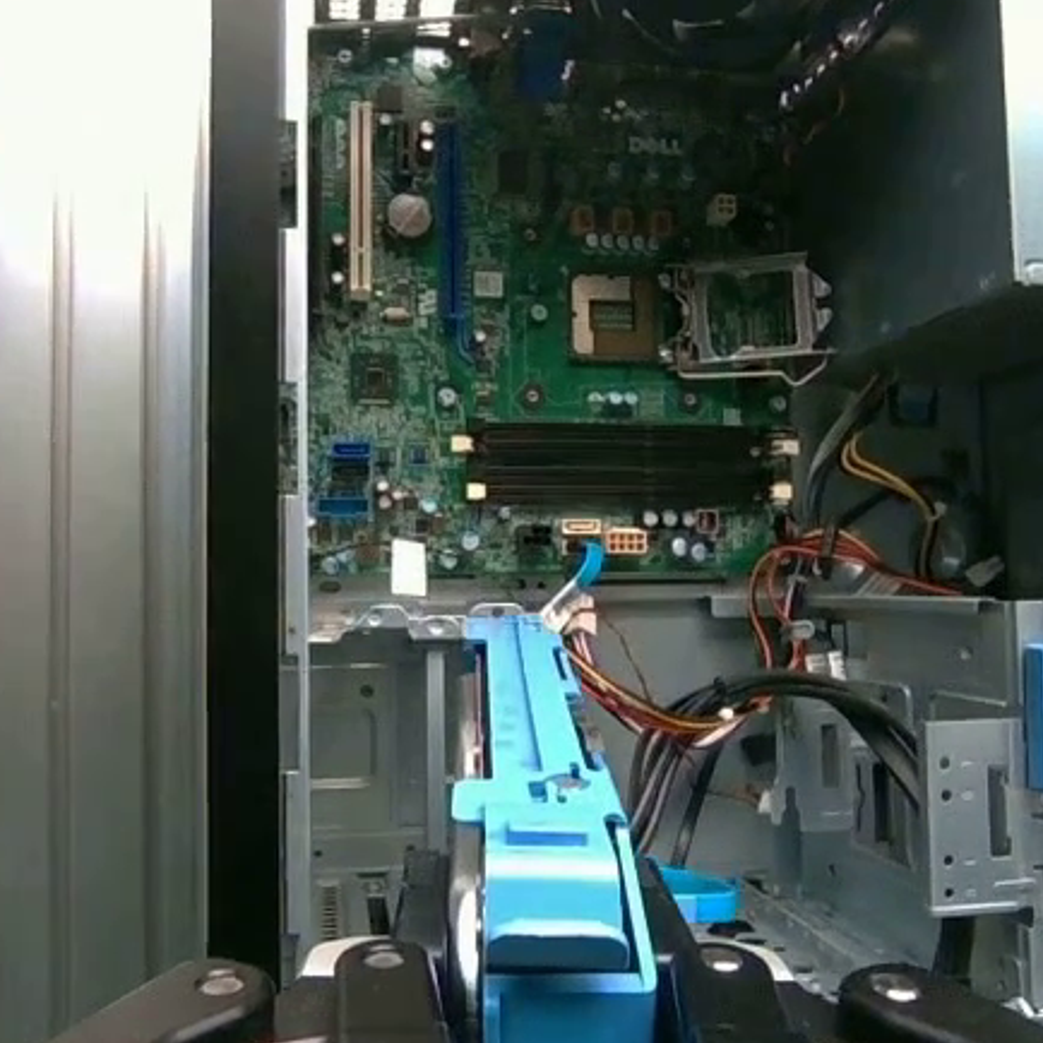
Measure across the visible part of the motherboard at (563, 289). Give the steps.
True size ~ 22.3 cm
Opposite edges: (561, 570), (565, 92)
Size in pixels = sqrt((565 - 561)**2 + (570 - 92)**2) = 478 px
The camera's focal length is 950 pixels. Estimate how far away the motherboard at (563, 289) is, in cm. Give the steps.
Distance from the camera = focal length * true size / size in pixels = 950 * 22.3 / 478 = 44.3 cm
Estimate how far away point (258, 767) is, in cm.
25.5
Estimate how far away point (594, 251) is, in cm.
43.9
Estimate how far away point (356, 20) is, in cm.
41.6
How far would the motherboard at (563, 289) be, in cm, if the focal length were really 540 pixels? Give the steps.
Distance from the camera = focal length * true size / size in pixels = 540 * 22.3 / 478 = 25.2 cm
